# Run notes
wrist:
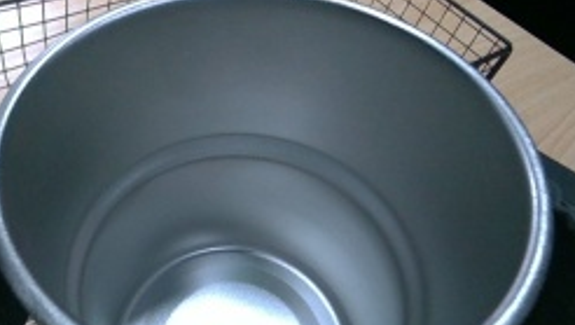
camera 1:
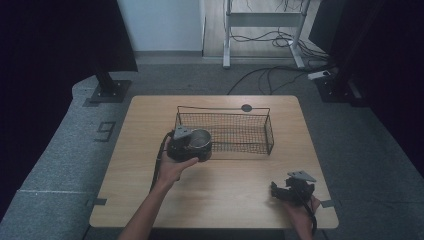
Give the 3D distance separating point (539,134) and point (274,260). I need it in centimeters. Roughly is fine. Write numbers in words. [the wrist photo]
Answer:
thirty-three centimetres
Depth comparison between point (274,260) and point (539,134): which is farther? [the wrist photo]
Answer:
point (539,134)
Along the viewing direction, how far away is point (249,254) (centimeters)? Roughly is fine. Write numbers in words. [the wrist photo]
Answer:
thirteen centimetres
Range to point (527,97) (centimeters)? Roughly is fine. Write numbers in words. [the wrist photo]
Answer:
forty-three centimetres
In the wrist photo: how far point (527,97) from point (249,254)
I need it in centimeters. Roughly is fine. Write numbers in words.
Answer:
thirty-seven centimetres
